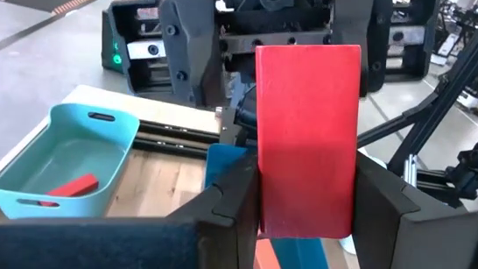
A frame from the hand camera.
Query: How much distance separates the camera from the red block located at (x=307, y=74)?
Result: Around 84 millimeters
Query: open gripper how much for the red block located at (x=307, y=74)?
Result: Around 30 millimeters
Query: What's the span of the red block located at (x=307, y=74) along its longest direction?
Result: Around 60 millimeters
Query: distance from the small teal bin located at (x=82, y=145) to the red block located at (x=307, y=74)?
Result: Around 567 millimeters
